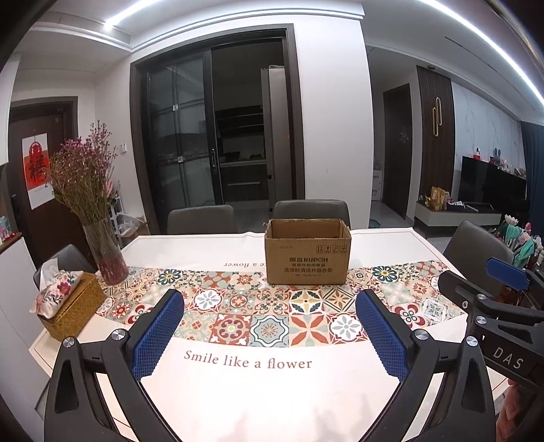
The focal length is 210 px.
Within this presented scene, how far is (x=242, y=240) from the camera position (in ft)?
2.909

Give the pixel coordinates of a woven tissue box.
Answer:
[68,306]

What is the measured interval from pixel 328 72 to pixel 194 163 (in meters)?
1.393

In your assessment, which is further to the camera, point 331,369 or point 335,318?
point 335,318

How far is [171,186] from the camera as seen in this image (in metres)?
1.856

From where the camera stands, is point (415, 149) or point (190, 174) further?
point (415, 149)

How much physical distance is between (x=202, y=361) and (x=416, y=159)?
315.2cm

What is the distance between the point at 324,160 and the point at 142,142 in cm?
170.1

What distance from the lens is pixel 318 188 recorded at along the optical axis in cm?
165.5

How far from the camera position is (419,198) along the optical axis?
229.9 cm

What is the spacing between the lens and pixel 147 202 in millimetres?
1846

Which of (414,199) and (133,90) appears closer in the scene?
(133,90)

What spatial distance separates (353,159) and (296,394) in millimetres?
1638

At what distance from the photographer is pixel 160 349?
3.05 inches

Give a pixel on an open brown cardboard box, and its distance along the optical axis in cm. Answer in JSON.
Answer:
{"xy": [308, 255], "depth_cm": 54.5}

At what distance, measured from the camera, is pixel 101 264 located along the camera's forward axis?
0.572 metres

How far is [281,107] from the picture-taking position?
1.571 meters

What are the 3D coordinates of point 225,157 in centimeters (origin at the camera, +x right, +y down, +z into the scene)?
(-84.2, -140.1, 373.1)

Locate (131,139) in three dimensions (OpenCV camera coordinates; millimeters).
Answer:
(-1318, -870, 1534)
